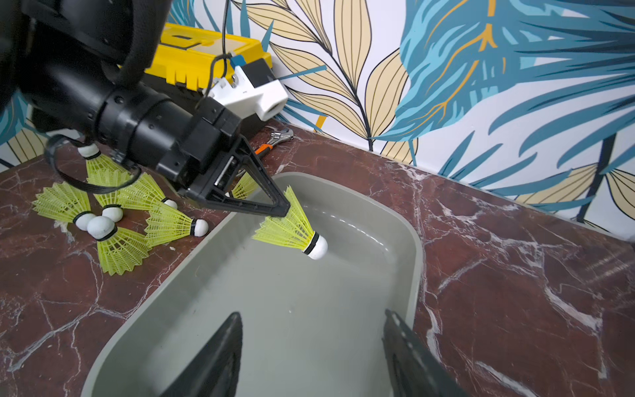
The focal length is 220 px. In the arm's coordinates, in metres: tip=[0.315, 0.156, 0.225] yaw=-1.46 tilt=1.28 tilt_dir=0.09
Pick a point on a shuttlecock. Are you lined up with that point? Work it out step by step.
Shuttlecock: at (291, 234)
Where the gripper would land if lowered straight down: below the image
Offset right in the image ≈ -0.017 m
Offset up in the image ≈ 0.115 m
Image right, in the arm's axes = (cos(yaw), sin(yaw)) = (cos(-1.46), sin(-1.46)) = (0.111, -0.994)
Image up, in the arm's axes = (-sin(yaw), cos(yaw)) = (0.994, 0.111)
Move = offset right × image right + offset up × image up = -0.017 × (0.111, -0.994) + 0.115 × (0.994, 0.111) = (0.112, 0.030) m
Target = tip + move = (0.315, 0.156) + (0.112, 0.030) = (0.427, 0.186) m
Length of the move = √(0.112² + 0.030²) = 0.116 m
Lined up (within 0.02 m)? 0.116 ≥ 0.02, so no
